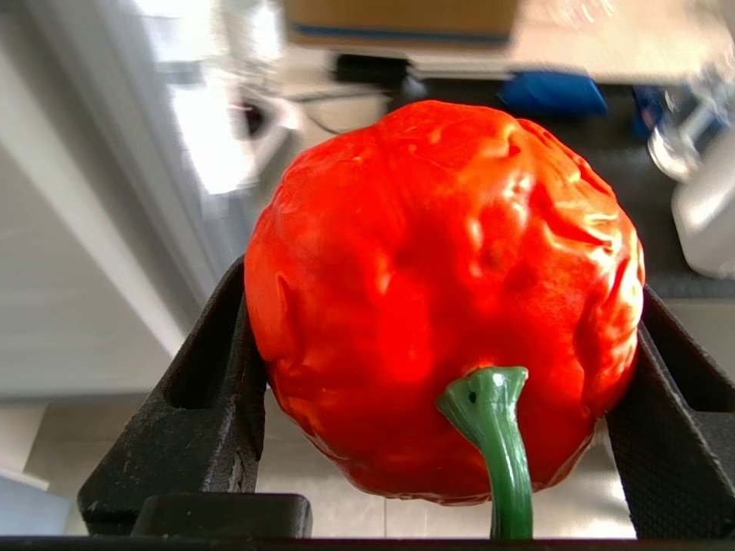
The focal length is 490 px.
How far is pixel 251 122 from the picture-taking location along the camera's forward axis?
1.695ft

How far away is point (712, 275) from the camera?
1.409 feet

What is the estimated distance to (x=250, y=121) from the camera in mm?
517

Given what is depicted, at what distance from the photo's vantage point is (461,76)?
63.0cm

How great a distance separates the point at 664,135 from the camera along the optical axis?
51.9 cm

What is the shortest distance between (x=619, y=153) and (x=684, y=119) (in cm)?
7.3

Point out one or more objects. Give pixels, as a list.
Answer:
- green stem (491,452)
- red pepper (444,298)

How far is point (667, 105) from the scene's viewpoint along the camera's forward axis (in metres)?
0.529

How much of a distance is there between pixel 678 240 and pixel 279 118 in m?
0.404

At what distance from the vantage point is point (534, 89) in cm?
55.4

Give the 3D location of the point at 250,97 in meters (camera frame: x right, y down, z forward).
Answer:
(-0.120, -0.184, 0.524)

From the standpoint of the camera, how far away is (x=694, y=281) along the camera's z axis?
1.415 feet

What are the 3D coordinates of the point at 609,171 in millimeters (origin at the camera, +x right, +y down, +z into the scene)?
(250, -109, 510)
